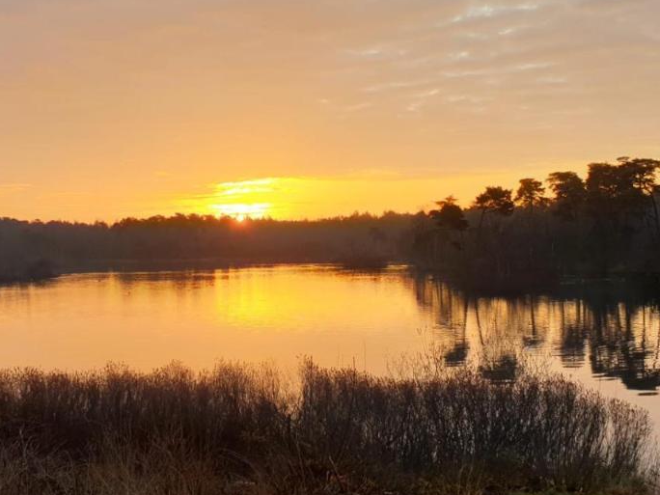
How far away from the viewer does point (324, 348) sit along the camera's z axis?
3524 centimetres

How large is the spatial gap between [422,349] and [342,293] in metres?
32.9

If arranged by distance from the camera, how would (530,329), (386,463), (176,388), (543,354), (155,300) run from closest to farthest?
(386,463)
(176,388)
(543,354)
(530,329)
(155,300)

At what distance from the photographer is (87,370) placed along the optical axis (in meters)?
30.7

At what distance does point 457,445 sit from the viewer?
17.2 metres

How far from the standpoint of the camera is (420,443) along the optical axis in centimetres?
1721

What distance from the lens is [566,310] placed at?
53691 mm

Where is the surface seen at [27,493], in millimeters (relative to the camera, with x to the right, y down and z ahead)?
(-4412, 3591, 12125)

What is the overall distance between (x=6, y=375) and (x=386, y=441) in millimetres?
10458

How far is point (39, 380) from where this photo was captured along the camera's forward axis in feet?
67.9

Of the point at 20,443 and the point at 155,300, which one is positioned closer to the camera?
the point at 20,443

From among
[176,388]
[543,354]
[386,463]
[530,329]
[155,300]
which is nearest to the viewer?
[386,463]

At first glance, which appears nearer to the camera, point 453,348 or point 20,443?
point 20,443

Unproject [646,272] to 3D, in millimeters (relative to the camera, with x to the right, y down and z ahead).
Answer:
(26923, 2175, 73149)

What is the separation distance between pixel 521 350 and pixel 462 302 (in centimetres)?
2617

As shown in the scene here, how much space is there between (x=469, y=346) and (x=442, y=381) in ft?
57.0

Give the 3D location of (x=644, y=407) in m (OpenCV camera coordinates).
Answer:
(8.92, 4.57, 24.39)

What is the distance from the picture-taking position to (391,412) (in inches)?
700

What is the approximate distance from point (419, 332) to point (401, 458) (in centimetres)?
2536

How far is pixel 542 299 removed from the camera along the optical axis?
204ft

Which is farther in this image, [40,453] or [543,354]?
[543,354]

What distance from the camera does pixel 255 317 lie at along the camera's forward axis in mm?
50489

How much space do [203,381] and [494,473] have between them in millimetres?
8616
